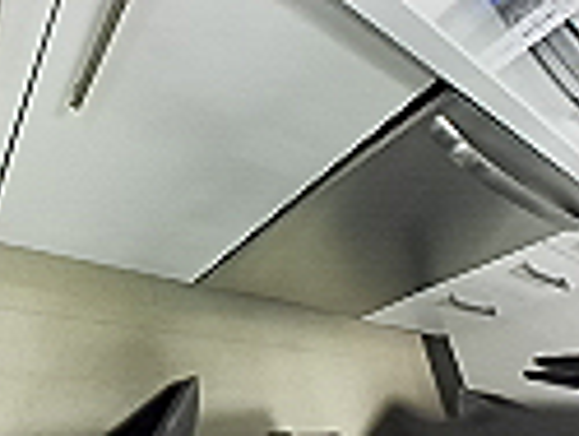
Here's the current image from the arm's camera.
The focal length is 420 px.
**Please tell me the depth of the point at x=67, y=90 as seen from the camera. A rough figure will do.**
about 54 cm

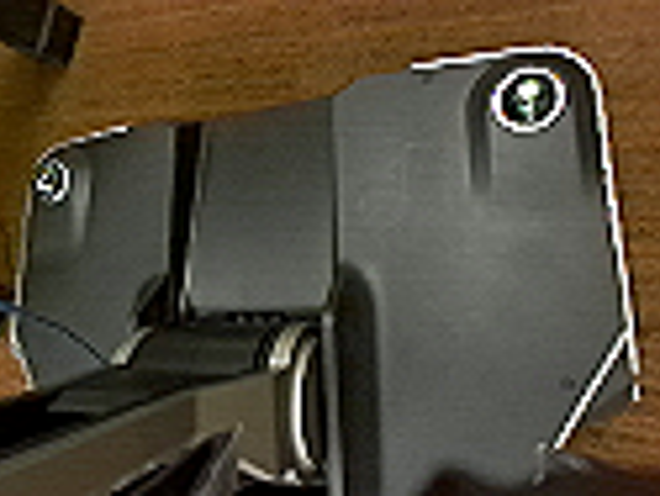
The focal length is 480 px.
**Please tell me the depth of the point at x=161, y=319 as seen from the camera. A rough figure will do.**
about 49 cm

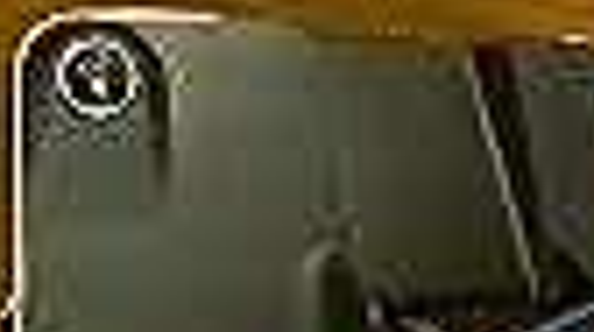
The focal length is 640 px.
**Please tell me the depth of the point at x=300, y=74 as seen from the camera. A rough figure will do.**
about 51 cm

